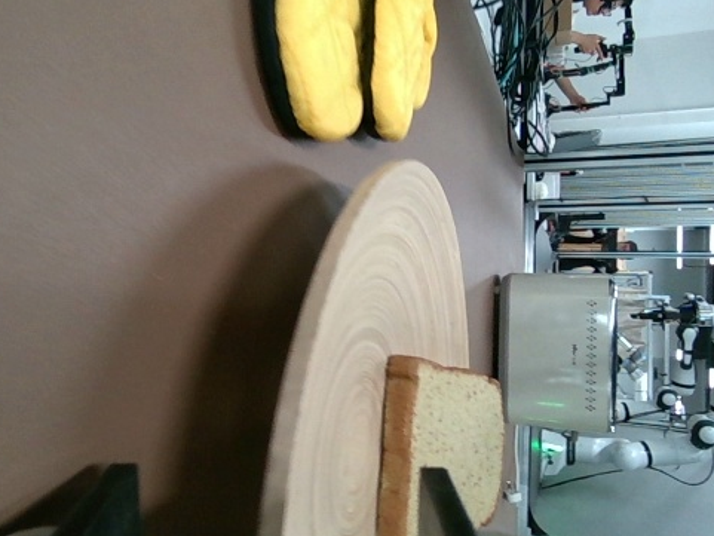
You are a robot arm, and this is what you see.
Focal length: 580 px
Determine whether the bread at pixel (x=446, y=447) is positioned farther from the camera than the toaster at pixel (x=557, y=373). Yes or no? no
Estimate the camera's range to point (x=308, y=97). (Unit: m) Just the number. 0.22
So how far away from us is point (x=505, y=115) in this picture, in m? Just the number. 1.06
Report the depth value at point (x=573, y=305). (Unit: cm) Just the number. 87
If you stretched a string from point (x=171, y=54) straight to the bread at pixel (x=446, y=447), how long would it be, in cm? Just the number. 25
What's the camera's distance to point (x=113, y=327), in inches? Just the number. 6
